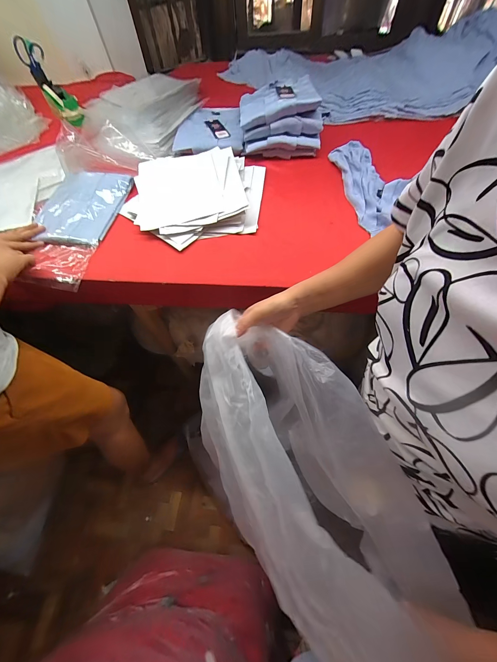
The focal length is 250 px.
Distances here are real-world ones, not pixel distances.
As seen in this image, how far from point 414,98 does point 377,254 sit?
76.2 cm

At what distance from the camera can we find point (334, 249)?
1.849ft

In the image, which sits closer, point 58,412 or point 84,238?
point 58,412

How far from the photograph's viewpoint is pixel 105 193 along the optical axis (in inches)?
26.32

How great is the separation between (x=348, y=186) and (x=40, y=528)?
1.70 metres

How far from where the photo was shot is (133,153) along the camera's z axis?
0.73 metres

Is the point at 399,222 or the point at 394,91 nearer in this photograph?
the point at 399,222

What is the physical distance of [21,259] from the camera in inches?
21.50

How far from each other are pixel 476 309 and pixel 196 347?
85.4cm

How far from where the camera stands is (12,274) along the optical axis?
1.717 feet

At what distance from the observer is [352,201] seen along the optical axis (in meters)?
0.63

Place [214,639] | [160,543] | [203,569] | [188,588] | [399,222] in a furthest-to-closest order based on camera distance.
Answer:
[160,543] → [203,569] → [188,588] → [214,639] → [399,222]

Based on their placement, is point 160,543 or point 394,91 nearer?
point 394,91

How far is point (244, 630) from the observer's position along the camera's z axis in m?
0.64

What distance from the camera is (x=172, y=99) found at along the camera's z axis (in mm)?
873

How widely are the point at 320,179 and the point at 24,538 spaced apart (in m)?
1.70

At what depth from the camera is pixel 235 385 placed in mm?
355

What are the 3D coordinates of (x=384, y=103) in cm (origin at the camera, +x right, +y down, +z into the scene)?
(41.2, -68.9, 76.8)

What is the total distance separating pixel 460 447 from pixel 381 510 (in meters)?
0.27

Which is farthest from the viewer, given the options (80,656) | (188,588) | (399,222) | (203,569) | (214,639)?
(203,569)

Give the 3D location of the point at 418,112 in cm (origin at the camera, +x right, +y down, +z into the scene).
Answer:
(50.8, -65.4, 75.9)

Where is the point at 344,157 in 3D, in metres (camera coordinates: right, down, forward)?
(0.255, -0.460, 0.670)

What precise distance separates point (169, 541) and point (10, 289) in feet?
3.43
